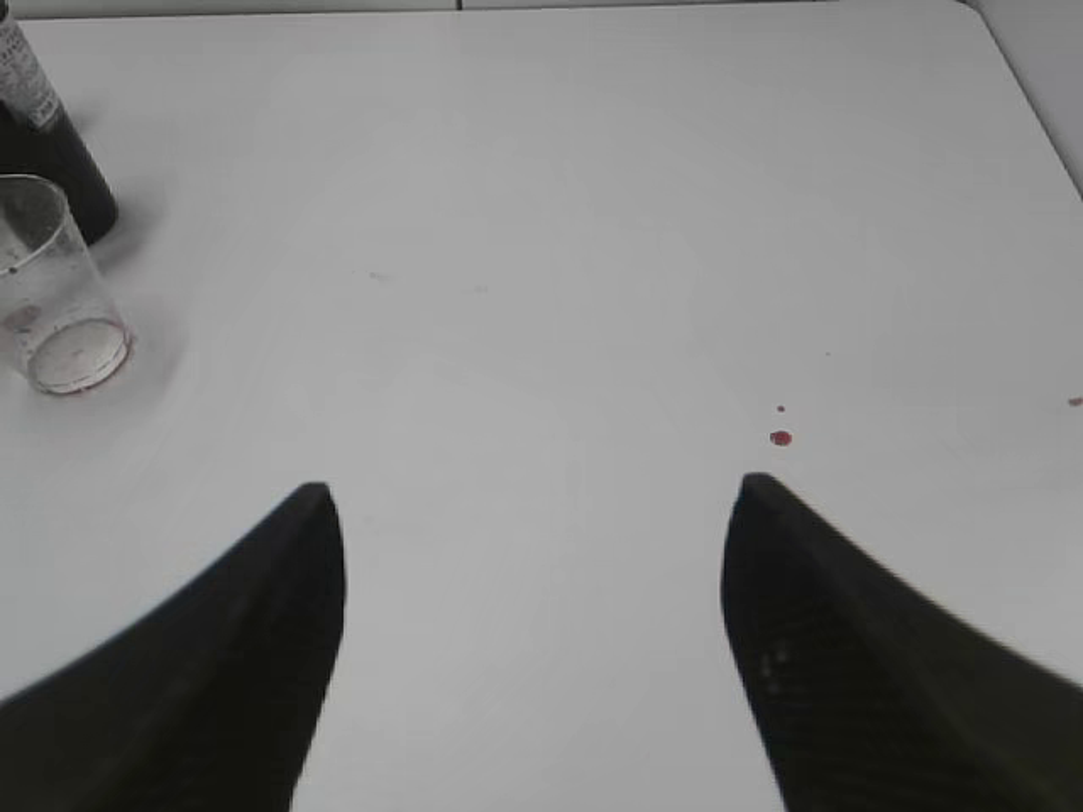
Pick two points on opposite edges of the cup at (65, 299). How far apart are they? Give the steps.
Real span ~ 9.8 cm
Edges: (65, 197), (65, 393)
Apparent span = 393 - 197 = 196 px
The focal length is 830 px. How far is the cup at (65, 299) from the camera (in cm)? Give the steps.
Depth = focal length * real span / apparent span = 830 * 9.8 / 196 = 41.5 cm
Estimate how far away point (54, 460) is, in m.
0.40
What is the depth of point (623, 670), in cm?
32.6
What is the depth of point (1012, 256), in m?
0.46
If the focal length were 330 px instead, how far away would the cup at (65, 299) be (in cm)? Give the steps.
Depth = focal length * real span / apparent span = 330 * 9.8 / 196 = 16.5 cm
